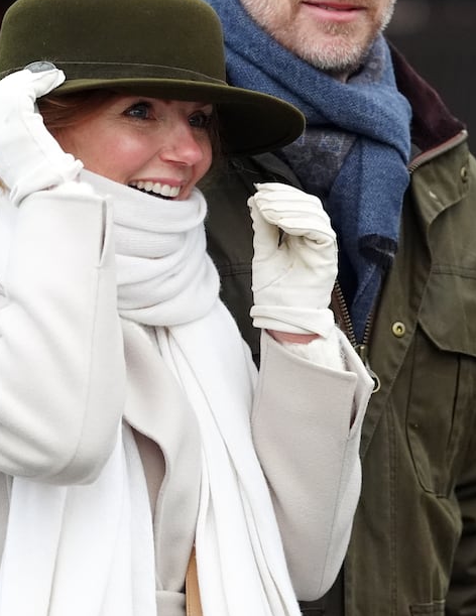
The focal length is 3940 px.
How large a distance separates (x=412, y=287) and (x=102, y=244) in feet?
4.79

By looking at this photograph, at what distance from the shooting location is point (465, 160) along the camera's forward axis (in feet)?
22.2

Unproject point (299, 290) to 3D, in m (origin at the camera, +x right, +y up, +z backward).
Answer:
(0.08, 0.02, -5.46)

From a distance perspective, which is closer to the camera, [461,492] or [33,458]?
[33,458]

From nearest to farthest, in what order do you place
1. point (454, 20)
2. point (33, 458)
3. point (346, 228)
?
point (33, 458) < point (346, 228) < point (454, 20)

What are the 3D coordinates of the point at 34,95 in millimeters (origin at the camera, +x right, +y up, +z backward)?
(-270, 283, -5224)

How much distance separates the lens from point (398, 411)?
635 cm

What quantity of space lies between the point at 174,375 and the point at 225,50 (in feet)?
3.27

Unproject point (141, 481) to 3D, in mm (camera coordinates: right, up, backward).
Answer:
(-129, -233, -5280)

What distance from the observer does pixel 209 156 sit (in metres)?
5.61

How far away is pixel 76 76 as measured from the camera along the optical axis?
5.36m

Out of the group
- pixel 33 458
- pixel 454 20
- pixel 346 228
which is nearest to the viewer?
pixel 33 458

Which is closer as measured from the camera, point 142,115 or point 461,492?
point 142,115

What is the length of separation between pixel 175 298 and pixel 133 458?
27cm

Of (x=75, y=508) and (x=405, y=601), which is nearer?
(x=75, y=508)

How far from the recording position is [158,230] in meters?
5.40

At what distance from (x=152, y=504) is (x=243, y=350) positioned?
0.46m

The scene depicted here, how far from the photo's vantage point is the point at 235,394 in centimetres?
549

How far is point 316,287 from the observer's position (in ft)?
18.0

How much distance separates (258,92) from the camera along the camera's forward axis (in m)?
5.78

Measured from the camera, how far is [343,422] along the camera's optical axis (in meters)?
5.45

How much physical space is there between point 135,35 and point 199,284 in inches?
15.4

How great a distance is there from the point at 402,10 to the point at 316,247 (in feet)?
77.9
